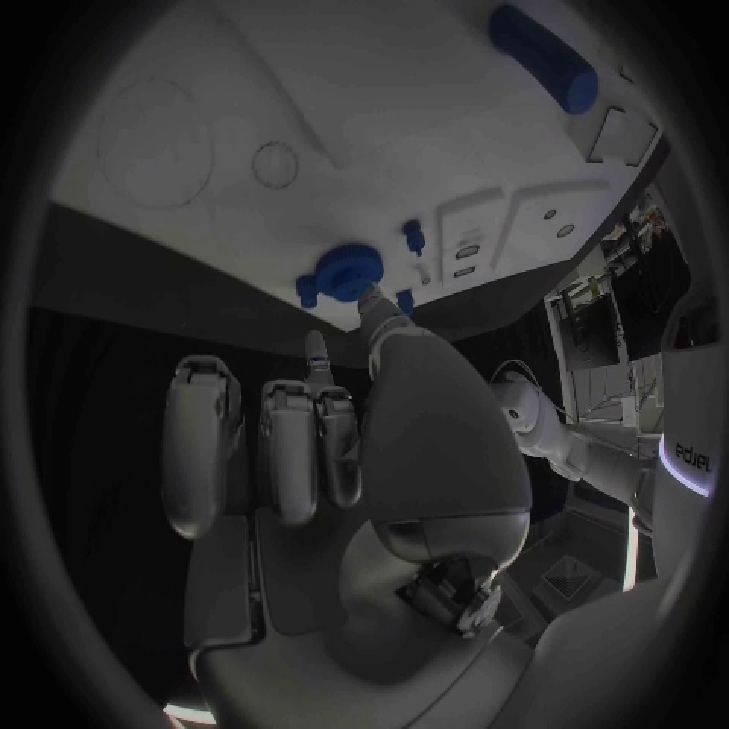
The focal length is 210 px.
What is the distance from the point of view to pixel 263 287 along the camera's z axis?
6.75 inches

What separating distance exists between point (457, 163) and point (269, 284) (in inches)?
6.51

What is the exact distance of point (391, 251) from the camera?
165 millimetres

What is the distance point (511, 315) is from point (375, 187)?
0.539m

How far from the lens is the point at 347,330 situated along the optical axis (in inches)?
13.14

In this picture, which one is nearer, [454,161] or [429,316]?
[454,161]

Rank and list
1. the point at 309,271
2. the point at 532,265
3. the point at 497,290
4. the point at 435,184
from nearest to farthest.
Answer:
the point at 435,184, the point at 309,271, the point at 532,265, the point at 497,290

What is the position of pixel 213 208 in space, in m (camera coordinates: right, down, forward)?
(-0.083, -0.070, 0.084)

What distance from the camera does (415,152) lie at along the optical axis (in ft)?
0.275

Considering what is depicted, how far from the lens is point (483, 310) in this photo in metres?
0.381

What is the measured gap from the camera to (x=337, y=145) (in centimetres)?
6.7

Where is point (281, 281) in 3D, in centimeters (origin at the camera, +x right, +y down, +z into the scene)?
(-7.0, -6.0, 17.0)

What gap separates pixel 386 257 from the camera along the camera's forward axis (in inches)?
6.80

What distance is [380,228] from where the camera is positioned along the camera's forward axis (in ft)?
0.451

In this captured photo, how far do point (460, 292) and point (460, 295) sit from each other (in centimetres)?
1.2

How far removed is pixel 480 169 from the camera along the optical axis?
92 millimetres

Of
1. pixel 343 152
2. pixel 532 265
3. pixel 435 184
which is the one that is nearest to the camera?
pixel 343 152

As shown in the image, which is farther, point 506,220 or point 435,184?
point 506,220

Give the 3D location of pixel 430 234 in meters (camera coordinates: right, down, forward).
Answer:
(0.059, -0.086, 0.151)

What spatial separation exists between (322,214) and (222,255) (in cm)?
7.7

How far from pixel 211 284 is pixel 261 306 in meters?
0.063

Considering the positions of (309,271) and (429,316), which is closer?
(309,271)

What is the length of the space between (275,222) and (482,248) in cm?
17.9
